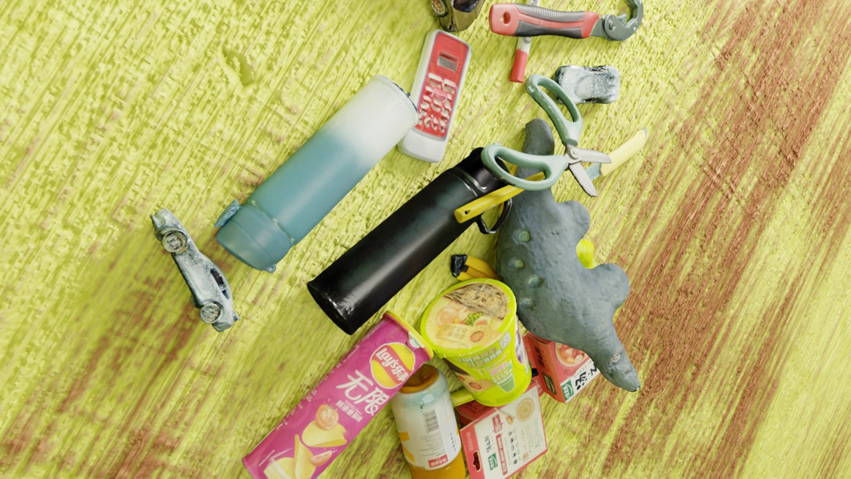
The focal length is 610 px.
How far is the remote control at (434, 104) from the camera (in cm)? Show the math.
Opposite edges: (451, 34), (418, 159)
True size across the view ≈ 13.9 cm
Apparent size = √((451 − 418)² + (159 − 34)²) = 129 px
Depth = focal length × true size ÷ apparent size = 610 × 13.9 ÷ 129 = 65.7 cm
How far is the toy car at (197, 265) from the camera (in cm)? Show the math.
Opposite edges: (163, 208), (229, 327)
True size across the view ≈ 12.0 cm
Apparent size = √((229 − 163)² + (327 − 208)²) = 136 px
Depth = focal length × true size ÷ apparent size = 610 × 12.0 ÷ 136 = 53.8 cm
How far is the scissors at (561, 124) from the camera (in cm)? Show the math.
Opposite edges: (531, 75), (596, 196)
True size across the view ≈ 15.2 cm
Apparent size = √((596 − 531)² + (196 − 75)²) = 137 px
Depth = focal length × true size ÷ apparent size = 610 × 15.2 ÷ 137 = 67.7 cm
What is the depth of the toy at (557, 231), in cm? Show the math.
Opposite edges: (522, 150), (636, 372)
True size across the view ≈ 29.7 cm
Apparent size = √((636 − 522)² + (372 − 150)²) = 250 px
Depth = focal length × true size ÷ apparent size = 610 × 29.7 ÷ 250 = 72.5 cm
